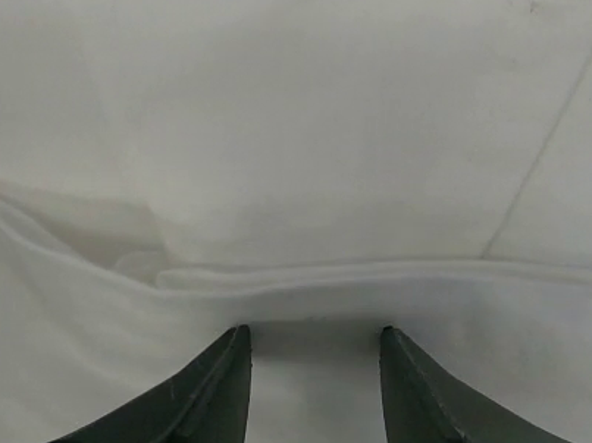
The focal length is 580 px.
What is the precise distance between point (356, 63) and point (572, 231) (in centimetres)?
7.3

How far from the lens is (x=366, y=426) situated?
0.17 meters

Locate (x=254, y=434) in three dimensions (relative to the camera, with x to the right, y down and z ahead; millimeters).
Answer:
(-13, 66, 174)

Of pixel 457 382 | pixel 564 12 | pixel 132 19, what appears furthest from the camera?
pixel 132 19

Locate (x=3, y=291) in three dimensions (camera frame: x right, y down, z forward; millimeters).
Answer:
(-93, 22, 186)

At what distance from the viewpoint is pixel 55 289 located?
0.18 metres

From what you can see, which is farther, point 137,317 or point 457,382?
point 137,317

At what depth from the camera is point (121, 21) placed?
0.549ft

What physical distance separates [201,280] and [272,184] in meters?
0.03

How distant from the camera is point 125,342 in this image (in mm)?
176

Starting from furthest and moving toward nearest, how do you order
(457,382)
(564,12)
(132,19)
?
(132,19) > (564,12) > (457,382)

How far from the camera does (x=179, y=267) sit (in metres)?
0.17

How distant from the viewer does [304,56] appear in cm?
16.0

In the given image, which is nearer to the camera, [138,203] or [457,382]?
[457,382]

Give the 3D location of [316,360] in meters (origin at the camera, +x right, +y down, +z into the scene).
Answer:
(0.006, 0.041, 0.167)

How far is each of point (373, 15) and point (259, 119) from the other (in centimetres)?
4.1

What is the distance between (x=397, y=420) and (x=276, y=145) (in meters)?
0.08

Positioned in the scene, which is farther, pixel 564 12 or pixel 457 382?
pixel 564 12

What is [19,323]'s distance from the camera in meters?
0.19

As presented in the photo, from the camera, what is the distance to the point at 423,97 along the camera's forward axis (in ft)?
0.51

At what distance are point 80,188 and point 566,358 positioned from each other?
0.15 m

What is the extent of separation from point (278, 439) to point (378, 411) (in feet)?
0.11

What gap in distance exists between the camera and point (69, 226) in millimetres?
180
